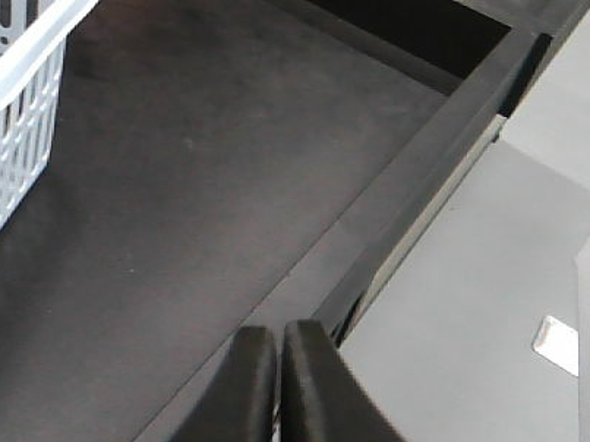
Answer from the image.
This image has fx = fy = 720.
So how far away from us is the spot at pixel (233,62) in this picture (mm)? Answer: 656 millimetres
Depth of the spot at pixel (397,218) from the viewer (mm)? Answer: 435 millimetres
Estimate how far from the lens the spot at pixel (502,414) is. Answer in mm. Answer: 1370 millimetres
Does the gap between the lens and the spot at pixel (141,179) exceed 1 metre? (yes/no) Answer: no
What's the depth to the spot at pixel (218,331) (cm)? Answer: 43.0 centimetres
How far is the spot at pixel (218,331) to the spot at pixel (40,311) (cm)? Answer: 10.2 centimetres
